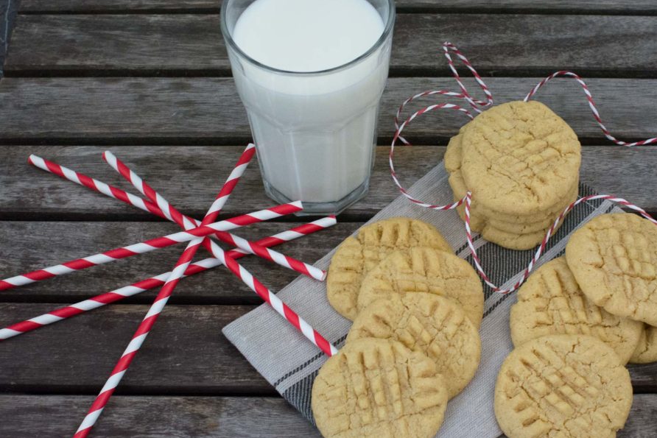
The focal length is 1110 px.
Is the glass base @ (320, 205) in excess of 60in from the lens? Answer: nope
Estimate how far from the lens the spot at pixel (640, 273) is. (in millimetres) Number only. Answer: 570
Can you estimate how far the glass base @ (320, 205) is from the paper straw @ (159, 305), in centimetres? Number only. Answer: 11.2
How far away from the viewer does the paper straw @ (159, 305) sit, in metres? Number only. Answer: 0.585
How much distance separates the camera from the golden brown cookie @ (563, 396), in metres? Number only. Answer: 0.556
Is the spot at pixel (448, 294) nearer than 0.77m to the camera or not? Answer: yep
